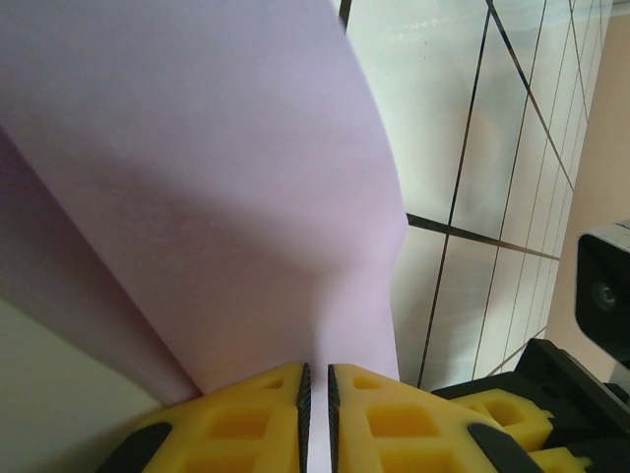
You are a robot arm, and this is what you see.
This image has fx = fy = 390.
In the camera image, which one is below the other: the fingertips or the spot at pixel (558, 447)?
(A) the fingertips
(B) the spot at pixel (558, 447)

B

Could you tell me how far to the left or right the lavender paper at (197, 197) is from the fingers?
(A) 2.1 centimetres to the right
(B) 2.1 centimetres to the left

B

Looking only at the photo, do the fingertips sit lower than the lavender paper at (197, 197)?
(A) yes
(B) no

A

